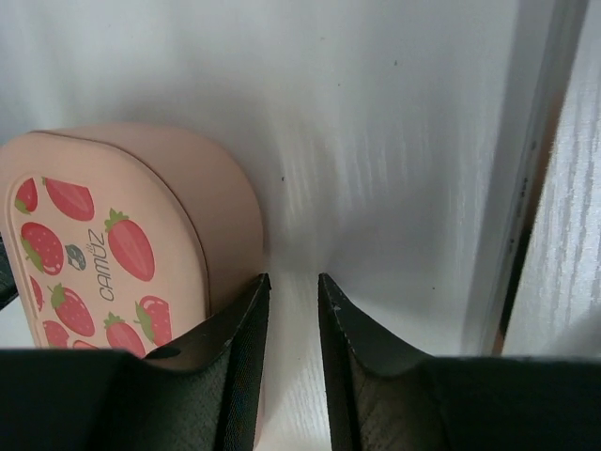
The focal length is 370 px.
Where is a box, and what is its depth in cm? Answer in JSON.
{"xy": [114, 255], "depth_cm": 12.4}
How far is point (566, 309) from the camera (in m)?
0.115
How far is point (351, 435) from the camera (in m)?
0.067
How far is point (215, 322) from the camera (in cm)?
9.3
